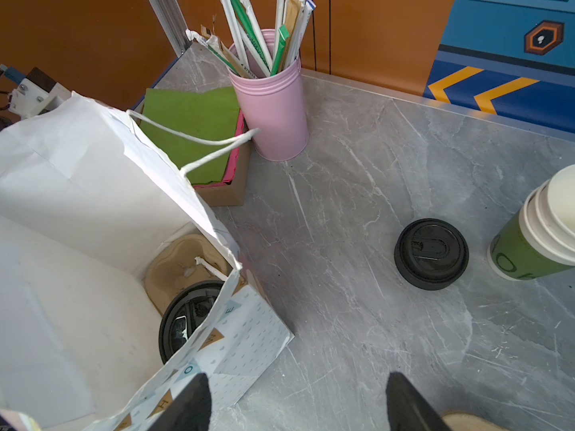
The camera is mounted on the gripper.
<question>Suppose the robot spins its wrist half a turn around the camera's viewing axis. Would the takeout coffee then appear left or right of the loose black plastic lid?</question>
<answer>right</answer>
<question>Trimming one side off the image so that the takeout coffee is cut out, which side goes, the right or left?</question>
<answer>left</answer>
<question>If the camera fired its flash, would the loose black plastic lid catch more of that light than the takeout coffee?</question>
<answer>no</answer>
<question>Of left or right, which half of the picture lacks the loose black plastic lid?</question>
<answer>left</answer>
